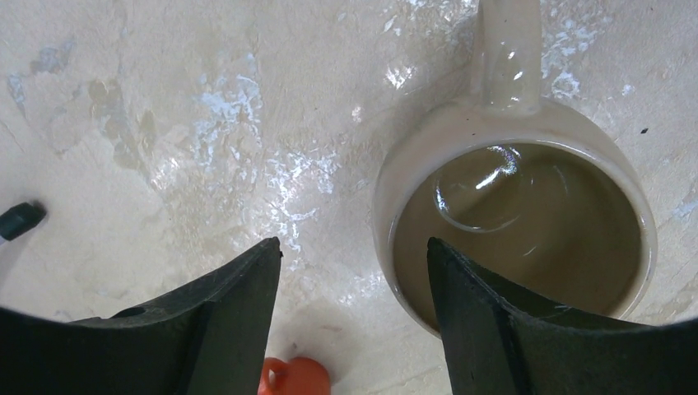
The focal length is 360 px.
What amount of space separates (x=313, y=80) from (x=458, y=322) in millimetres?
146

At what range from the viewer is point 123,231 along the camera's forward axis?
26.1cm

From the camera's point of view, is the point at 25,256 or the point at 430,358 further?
the point at 25,256

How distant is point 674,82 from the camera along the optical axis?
0.165 metres

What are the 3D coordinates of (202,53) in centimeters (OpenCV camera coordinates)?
(-8.7, -8.5, 20.2)

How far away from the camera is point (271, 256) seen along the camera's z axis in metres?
0.130

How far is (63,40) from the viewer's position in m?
0.215

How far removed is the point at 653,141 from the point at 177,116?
262 millimetres

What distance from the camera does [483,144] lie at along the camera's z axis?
4.21 inches

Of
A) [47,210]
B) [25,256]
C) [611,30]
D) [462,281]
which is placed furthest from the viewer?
[25,256]

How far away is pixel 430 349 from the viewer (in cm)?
24.8

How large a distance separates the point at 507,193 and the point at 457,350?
4.06 inches

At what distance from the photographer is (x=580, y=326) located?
6.2 centimetres

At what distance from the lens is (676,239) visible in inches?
7.50

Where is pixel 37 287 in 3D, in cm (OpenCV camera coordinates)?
(-27.3, 7.3, 30.3)

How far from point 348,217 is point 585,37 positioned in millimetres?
152

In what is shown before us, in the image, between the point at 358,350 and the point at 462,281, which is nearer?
the point at 462,281

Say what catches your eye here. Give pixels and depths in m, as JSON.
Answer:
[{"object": "beige glazed ceramic mug", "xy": [527, 239], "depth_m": 0.173}, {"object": "table", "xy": [206, 123], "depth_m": 0.217}]
